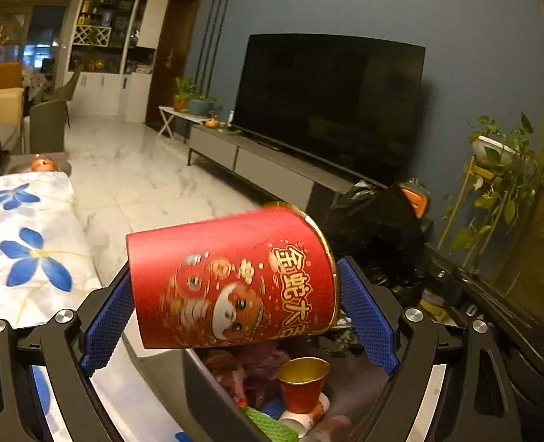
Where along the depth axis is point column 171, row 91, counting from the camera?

It's 10.4 feet away.

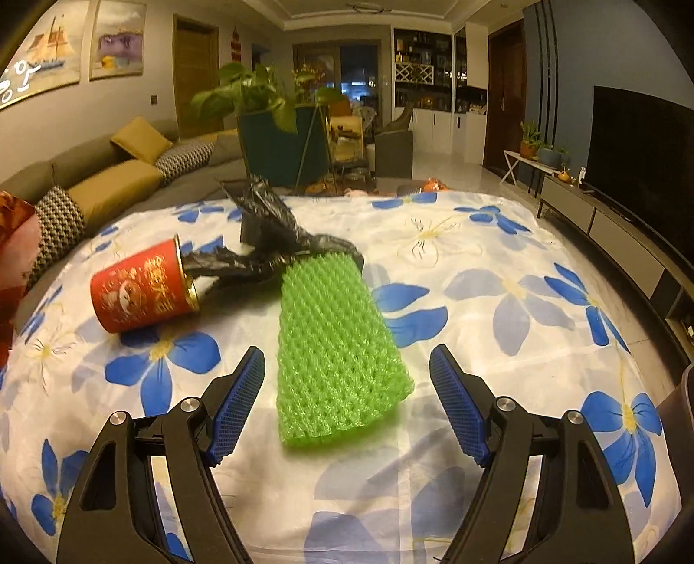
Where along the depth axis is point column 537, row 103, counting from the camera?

It's 6.1 feet away.

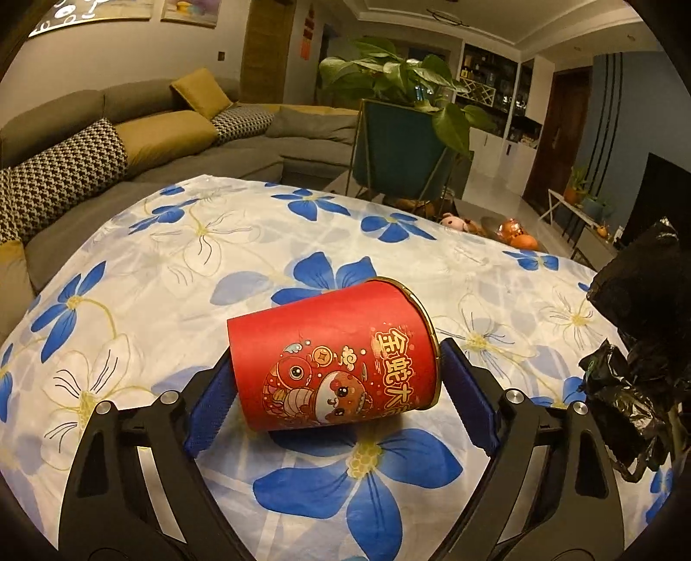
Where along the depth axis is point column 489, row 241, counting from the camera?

It's 1.1 feet away.

